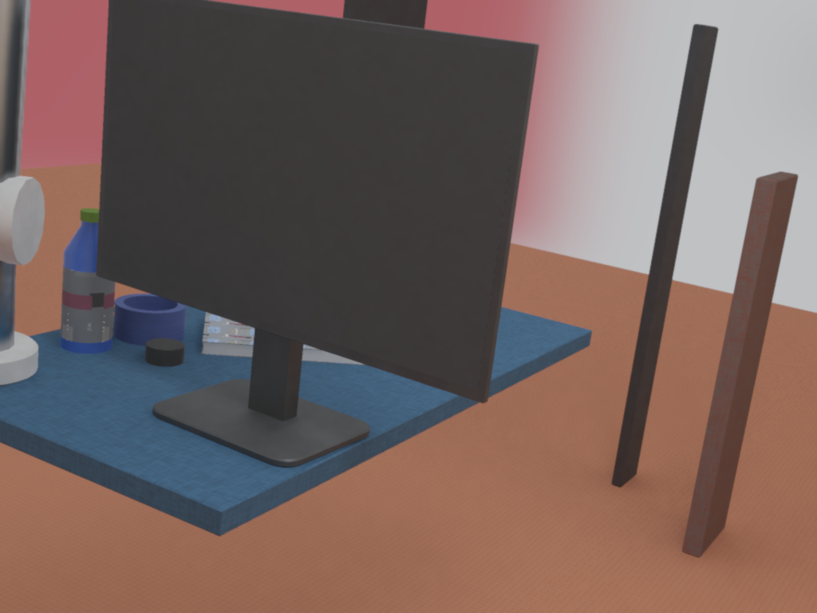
Query: What depth would a depth sensor at the camera report for the spot at pixel x=208, y=85?
Result: 128 cm
Query: Let me check the distance from the monitor at x=312, y=199 to the bottle at x=85, y=293.
Result: 41 cm
Query: closest to cam between the monitor at x=312, y=199 and the bottle at x=85, y=293?
Result: the monitor
Query: Give the depth of the spot at pixel x=133, y=388 relative to the camera.
Result: 138 cm
Query: Tell me how far into the scene the cap at x=164, y=352 sits, measured from the camera.
Result: 146 cm
Query: ok so the spot at pixel x=460, y=581 and the spot at pixel x=216, y=392, which one is further away from the camera in this shot
Result: the spot at pixel x=460, y=581
Query: camera-to-spot at pixel x=519, y=413 minus camera-to-spot at pixel x=180, y=302?
Result: 231 cm
